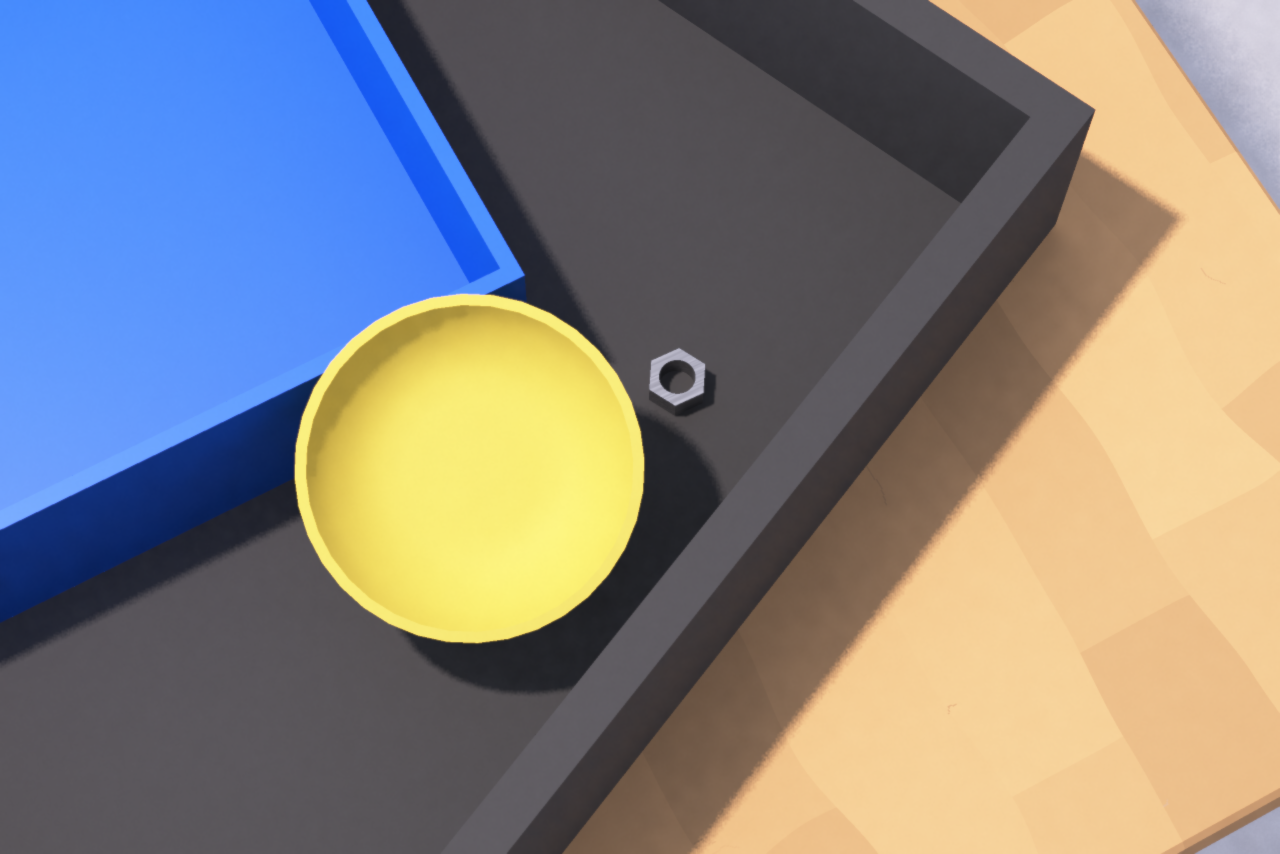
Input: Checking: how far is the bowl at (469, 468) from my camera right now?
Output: 75.8 cm
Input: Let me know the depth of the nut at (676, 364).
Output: 80.7 cm
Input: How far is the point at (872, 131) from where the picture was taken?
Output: 83.3 cm
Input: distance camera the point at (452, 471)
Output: 75.8 cm
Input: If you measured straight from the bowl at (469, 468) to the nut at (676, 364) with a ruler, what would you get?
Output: 8.2 cm
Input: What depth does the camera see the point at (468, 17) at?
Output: 85.5 cm
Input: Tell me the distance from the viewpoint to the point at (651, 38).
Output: 85.3 cm
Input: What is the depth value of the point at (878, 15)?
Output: 77.4 cm
